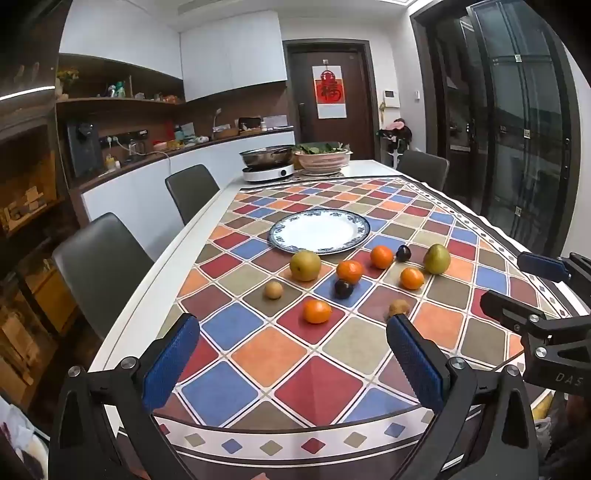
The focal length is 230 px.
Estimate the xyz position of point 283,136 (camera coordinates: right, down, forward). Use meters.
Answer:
(-0.096, -1.094, 1.965)

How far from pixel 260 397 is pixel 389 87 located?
2.84 meters

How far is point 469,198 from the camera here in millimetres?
1425

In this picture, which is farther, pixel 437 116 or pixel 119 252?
pixel 437 116

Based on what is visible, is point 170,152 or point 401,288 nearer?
point 401,288

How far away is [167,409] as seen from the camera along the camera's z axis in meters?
0.18

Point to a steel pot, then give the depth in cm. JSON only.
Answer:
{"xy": [267, 162], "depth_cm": 96.1}

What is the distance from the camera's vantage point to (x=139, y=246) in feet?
2.57

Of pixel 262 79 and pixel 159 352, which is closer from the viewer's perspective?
pixel 159 352

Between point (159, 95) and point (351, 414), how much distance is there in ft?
8.57

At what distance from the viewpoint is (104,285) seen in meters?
0.58

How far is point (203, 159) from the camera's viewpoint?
190.5 centimetres

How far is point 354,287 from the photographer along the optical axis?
13.00 inches

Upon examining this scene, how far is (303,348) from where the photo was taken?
25.0cm

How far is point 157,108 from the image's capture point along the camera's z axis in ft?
5.01

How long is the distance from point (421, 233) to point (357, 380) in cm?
37.1

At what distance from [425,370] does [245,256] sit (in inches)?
16.25

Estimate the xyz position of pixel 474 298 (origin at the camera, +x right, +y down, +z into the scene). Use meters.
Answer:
(0.276, 0.072, 0.259)
